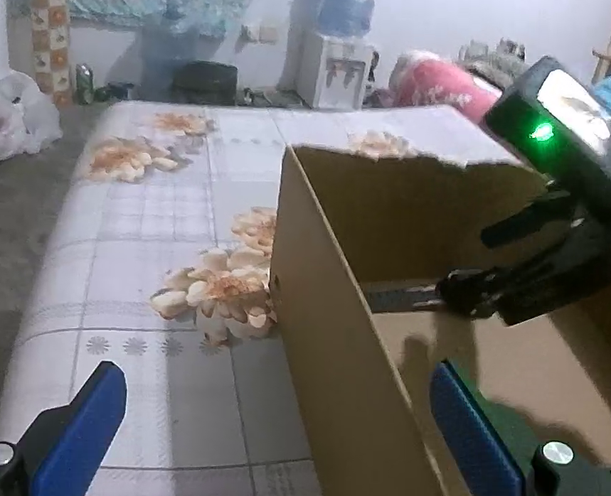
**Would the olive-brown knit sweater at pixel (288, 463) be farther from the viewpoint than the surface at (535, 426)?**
I don't see any olive-brown knit sweater in this image.

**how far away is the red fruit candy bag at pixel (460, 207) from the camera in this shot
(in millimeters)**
I'd need a view that shows the red fruit candy bag, and this one doesn't.

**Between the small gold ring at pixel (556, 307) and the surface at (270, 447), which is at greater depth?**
I can't answer that: there isn't a small gold ring in the photo.

